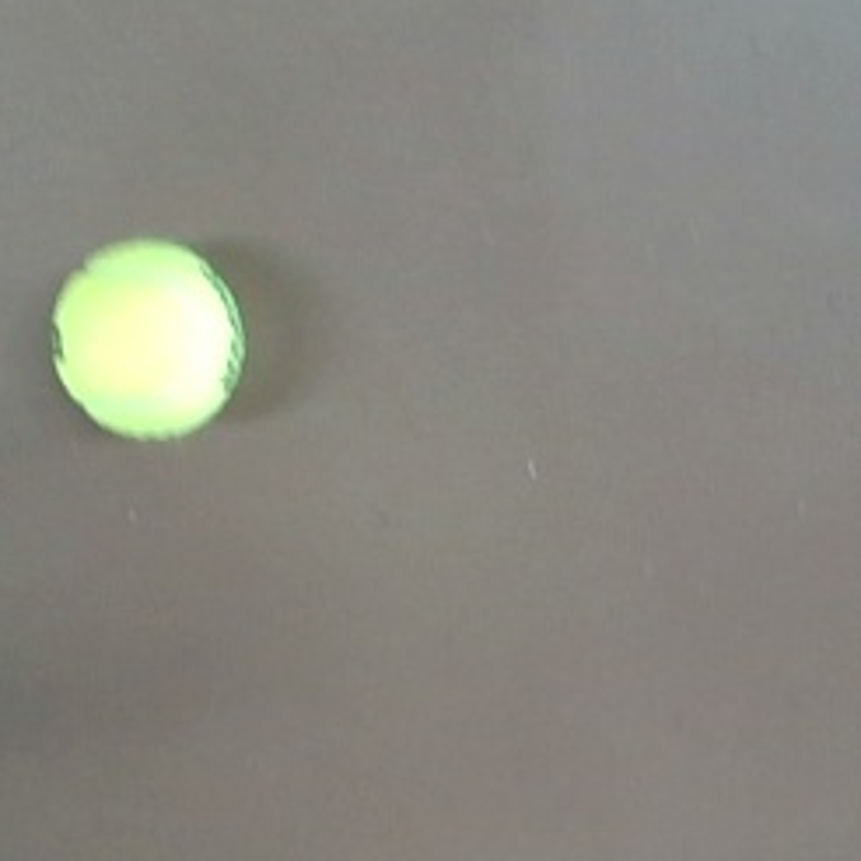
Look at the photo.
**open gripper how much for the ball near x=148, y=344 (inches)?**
Around 2.7 in

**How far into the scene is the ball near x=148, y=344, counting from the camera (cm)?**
Around 47.6 cm

